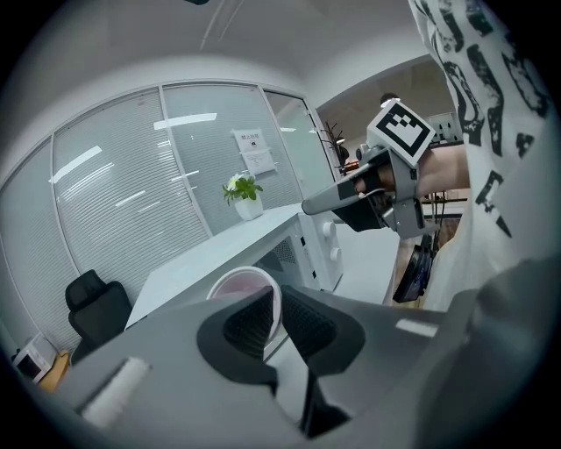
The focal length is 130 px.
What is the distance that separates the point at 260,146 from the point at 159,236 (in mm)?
1205

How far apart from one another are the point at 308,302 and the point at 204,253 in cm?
25.6

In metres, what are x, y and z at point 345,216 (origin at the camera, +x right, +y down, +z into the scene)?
(0.106, -0.009, 0.191)

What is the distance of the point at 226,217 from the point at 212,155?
0.541 metres

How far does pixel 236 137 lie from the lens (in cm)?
108.9

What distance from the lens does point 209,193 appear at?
96.2 centimetres

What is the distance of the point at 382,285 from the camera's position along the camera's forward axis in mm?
282

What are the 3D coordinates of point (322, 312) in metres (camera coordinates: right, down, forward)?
(0.025, 0.050, 0.062)

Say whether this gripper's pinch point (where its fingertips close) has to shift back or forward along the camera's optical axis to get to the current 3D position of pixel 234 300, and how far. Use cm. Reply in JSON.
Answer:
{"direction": "back", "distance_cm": 3.6}

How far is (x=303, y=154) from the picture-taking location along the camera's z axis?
68.47 inches

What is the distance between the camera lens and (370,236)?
499mm

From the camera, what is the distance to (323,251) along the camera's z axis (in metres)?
0.302

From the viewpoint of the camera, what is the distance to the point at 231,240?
27.5 cm

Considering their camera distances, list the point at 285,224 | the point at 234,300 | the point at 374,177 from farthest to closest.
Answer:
the point at 285,224 → the point at 374,177 → the point at 234,300

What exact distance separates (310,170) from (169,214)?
176.3 cm

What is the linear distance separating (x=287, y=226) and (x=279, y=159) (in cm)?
132.5

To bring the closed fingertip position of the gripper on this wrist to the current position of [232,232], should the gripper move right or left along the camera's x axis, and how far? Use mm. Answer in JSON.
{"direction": "left", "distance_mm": 130}

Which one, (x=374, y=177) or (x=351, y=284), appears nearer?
(x=374, y=177)

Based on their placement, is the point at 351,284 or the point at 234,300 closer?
the point at 234,300

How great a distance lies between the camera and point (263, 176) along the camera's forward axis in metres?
1.265

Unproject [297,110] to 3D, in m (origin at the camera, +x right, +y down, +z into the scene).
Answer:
(0.328, -1.788, 1.748)

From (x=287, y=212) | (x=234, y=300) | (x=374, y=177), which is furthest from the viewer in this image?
(x=287, y=212)

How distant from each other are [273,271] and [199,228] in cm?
76.4

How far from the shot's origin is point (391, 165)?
0.359ft

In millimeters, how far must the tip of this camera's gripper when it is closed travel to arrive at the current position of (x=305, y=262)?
212

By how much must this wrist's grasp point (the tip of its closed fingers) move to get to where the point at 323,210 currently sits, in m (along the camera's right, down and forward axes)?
(0.055, -0.068, 0.061)

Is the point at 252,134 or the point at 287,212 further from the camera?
the point at 252,134
